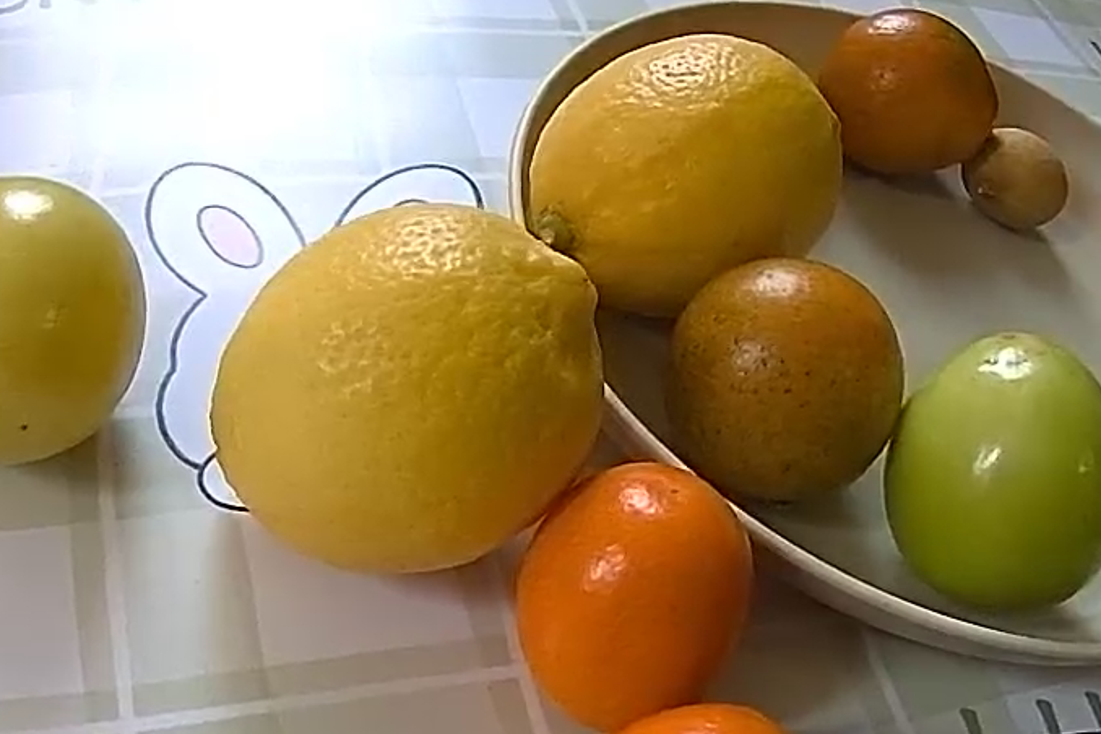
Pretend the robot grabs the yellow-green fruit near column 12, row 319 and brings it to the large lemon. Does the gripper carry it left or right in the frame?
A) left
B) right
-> B
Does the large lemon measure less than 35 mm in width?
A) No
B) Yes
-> A
